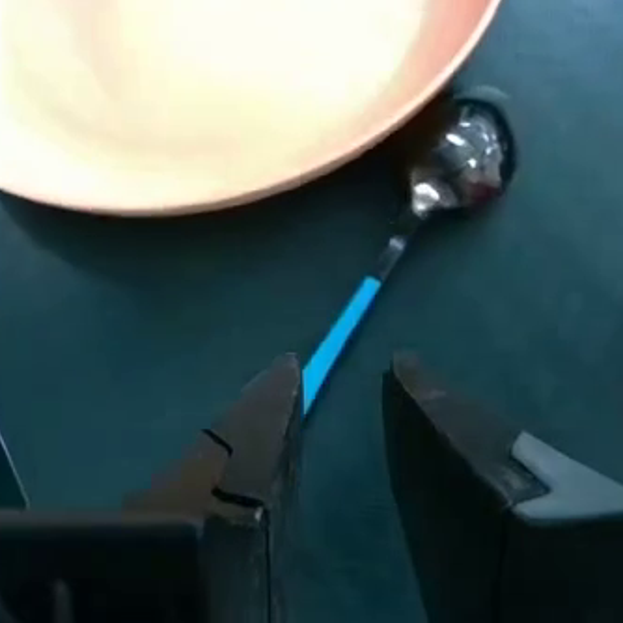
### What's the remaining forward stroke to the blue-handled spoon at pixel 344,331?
79 millimeters

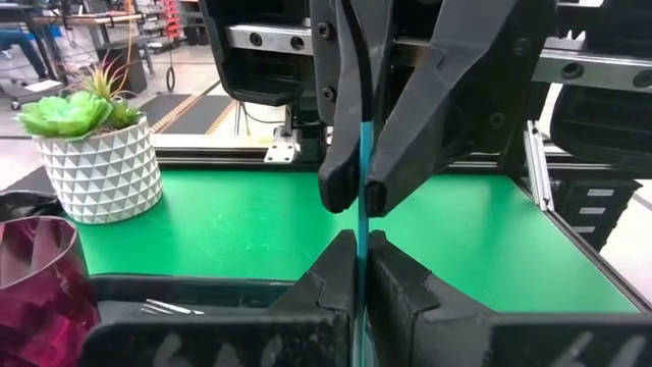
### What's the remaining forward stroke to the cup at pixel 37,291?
110 millimeters

